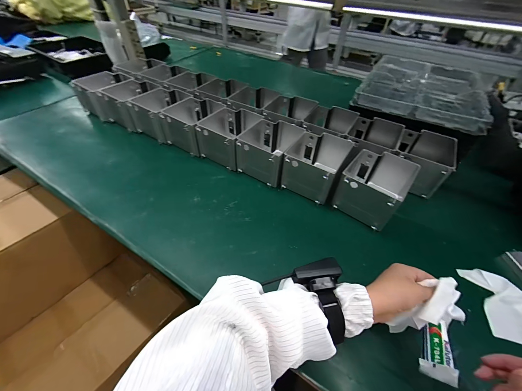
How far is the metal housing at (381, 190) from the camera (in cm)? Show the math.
Opposite edges: (391, 153), (354, 218)
True size ~ 18.4 cm
Size in the image = sqrt((391 - 354)**2 + (218 - 153)**2) = 75 px
Focal length ~ 220 px
Distance from the camera = focal length * true size / size in the image = 220 * 18.4 / 75 = 54.0 cm
